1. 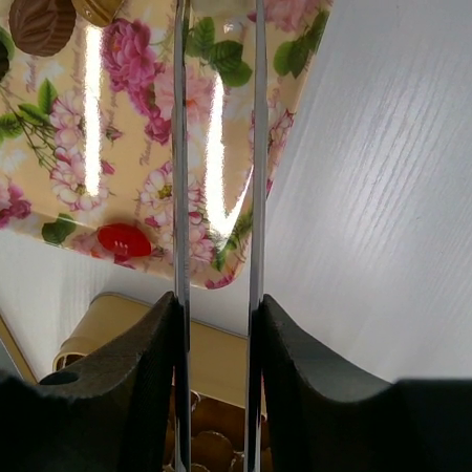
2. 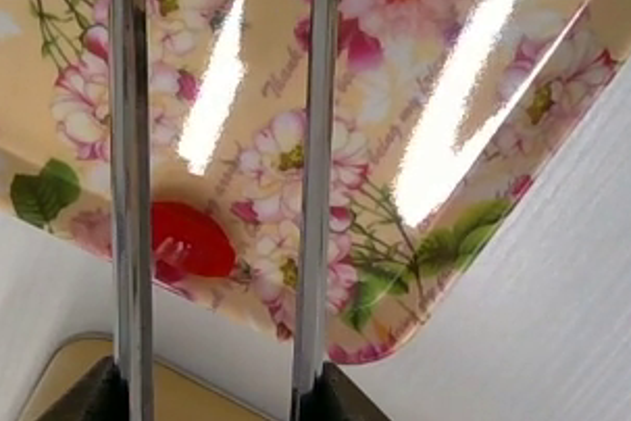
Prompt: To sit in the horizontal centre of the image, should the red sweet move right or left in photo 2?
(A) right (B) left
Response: A

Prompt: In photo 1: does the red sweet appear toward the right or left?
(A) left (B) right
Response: A

